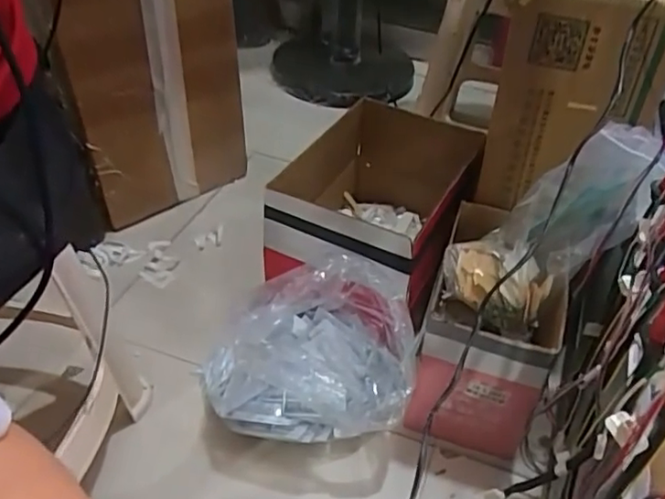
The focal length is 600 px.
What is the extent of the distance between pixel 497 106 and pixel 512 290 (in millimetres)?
299

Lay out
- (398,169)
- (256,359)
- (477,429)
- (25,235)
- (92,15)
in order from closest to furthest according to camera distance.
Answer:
(25,235) → (256,359) → (477,429) → (92,15) → (398,169)

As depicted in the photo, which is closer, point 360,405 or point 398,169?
point 360,405

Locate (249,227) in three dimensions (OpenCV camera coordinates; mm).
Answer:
(-163, -43, 1194)

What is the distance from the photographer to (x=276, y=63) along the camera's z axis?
181.0 cm

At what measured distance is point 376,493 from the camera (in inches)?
32.55

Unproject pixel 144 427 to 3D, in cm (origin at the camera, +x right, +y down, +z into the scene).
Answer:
(-28.6, 27.1, 92.6)

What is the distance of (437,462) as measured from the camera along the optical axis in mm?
881

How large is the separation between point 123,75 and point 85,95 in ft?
0.305

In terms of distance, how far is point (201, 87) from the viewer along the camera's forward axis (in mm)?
1192

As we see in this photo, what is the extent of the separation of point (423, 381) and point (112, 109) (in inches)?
30.65

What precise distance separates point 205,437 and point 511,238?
541 millimetres

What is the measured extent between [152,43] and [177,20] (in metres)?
0.064

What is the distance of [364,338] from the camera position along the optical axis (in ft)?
2.989

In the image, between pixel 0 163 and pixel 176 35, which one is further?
pixel 176 35

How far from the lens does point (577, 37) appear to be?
78.7cm

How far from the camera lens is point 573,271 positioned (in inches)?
32.41

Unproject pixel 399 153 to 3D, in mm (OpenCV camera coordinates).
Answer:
(131, -187, 1158)

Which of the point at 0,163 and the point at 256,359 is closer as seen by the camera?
the point at 0,163

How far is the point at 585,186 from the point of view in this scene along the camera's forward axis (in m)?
0.722

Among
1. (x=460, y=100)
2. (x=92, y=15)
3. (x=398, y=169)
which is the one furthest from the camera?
(x=460, y=100)

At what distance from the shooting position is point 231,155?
133.0cm

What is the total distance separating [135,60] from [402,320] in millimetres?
680
